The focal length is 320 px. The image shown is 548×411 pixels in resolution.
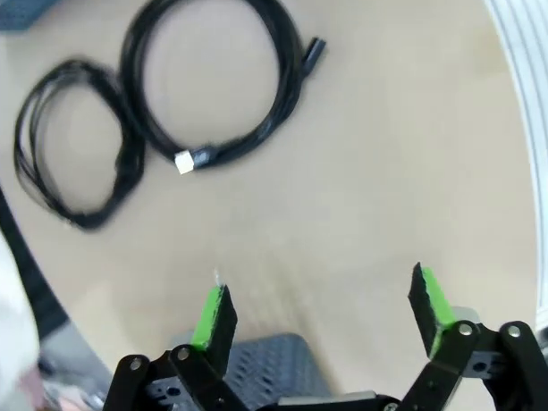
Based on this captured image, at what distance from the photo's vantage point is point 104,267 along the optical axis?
0.340m

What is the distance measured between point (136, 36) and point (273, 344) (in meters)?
0.330

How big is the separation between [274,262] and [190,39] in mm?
220

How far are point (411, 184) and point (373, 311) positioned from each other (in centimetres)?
13.5

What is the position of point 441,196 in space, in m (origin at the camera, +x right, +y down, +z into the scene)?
(0.150, -0.009, 0.266)

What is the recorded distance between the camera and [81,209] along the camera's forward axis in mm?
320

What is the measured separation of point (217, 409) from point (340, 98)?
24.1 cm

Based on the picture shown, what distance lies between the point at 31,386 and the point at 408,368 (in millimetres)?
2790

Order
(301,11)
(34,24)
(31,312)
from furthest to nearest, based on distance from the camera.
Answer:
(31,312) > (34,24) > (301,11)

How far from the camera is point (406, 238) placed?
11.11 inches

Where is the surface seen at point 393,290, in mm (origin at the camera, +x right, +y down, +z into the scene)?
(119, 84, 300)

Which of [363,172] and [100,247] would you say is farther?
[100,247]

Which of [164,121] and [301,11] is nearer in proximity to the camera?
[301,11]

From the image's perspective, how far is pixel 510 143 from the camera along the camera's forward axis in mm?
242

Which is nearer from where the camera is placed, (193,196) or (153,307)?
(193,196)

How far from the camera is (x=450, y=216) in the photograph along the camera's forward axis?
0.270 metres

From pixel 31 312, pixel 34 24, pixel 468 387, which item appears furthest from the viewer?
pixel 31 312

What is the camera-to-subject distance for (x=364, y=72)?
24.5cm

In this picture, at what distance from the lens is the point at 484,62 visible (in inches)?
8.84

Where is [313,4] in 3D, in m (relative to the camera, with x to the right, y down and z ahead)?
(0.033, -0.167, 0.233)

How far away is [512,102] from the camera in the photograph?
230 millimetres

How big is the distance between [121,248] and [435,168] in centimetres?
32.7

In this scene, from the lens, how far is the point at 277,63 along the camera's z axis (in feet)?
0.826
